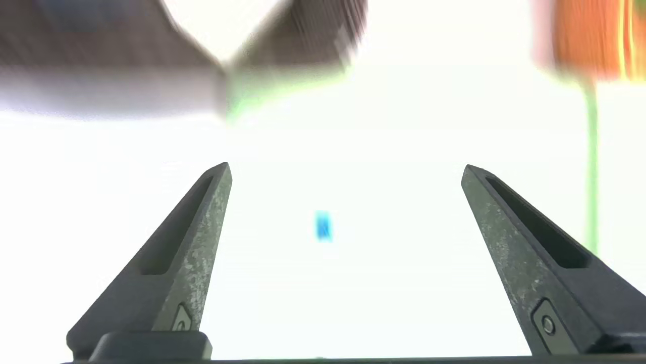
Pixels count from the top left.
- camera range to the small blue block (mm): 297
